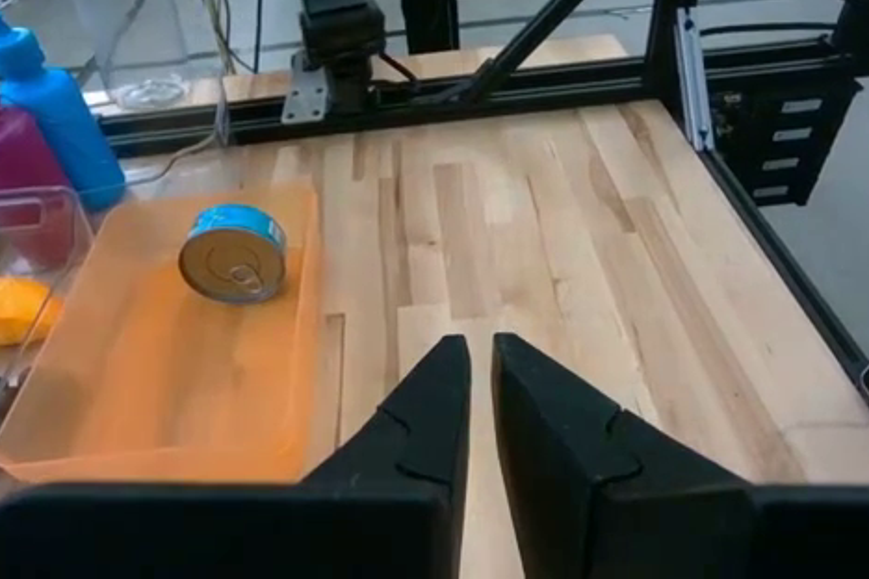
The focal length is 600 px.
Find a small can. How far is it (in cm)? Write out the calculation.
Pixel: (233, 247)
Opposite edges: (181, 254), (285, 254)
Size in the image = 285 - 181 = 104 px
Physical size ≈ 8.2 cm
Depth = focal length × physical size / size in the image = 600 × 8.2 / 104 = 47.3 cm
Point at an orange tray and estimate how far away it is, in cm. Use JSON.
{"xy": [168, 392], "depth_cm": 46.1}
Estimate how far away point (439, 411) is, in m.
0.07
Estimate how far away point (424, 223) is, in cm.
58.0
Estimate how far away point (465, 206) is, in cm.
59.4
